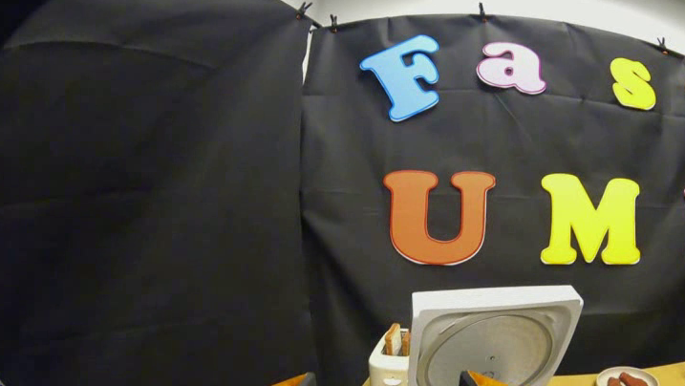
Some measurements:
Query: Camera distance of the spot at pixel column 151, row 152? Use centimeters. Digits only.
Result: 56
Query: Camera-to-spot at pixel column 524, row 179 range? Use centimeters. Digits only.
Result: 74
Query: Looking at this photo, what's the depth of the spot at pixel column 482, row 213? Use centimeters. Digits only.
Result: 76
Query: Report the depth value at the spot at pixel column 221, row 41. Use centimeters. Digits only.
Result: 68
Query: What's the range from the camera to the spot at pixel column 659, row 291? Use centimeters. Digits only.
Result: 47
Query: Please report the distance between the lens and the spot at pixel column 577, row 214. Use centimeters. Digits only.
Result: 65
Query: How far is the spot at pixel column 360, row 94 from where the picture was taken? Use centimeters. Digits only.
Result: 93
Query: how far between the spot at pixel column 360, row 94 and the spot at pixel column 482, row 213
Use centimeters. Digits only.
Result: 56
